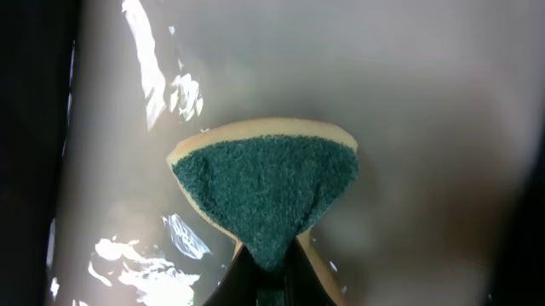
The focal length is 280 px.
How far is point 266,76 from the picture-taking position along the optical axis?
0.10 m

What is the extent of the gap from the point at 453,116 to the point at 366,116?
0.03m

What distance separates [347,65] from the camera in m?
0.10

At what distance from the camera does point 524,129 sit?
101mm

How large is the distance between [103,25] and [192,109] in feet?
0.15

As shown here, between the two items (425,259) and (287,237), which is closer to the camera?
(287,237)

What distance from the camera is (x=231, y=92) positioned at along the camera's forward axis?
0.340 ft

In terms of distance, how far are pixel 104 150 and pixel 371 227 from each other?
10.9 cm

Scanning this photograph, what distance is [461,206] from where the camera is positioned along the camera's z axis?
0.10 meters

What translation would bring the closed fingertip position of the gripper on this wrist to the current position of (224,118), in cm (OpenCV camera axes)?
(-1.7, -4.7, 1.0)

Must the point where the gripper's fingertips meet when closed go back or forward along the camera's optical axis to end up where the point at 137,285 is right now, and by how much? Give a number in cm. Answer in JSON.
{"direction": "forward", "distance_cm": 1.8}

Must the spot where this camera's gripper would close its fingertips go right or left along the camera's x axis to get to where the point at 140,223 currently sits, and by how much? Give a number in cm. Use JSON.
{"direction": "left", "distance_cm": 5.2}

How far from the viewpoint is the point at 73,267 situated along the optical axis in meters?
0.11

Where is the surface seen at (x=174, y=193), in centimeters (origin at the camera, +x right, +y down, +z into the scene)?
(-3.9, 1.6, 10.9)

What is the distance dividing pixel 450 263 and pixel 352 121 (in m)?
0.07

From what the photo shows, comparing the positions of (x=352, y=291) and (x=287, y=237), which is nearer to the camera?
(x=287, y=237)

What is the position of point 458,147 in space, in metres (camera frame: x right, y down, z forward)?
(0.070, -0.002, 0.103)

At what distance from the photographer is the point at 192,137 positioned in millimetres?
105

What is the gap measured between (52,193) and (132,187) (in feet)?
0.10

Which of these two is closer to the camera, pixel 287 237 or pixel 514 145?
pixel 287 237

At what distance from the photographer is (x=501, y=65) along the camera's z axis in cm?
9.9

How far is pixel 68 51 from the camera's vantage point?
9.9 cm

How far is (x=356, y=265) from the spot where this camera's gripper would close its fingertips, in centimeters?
3.9

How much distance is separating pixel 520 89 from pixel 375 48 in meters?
0.06

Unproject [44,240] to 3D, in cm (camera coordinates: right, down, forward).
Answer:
(-8.9, 3.4, 10.7)
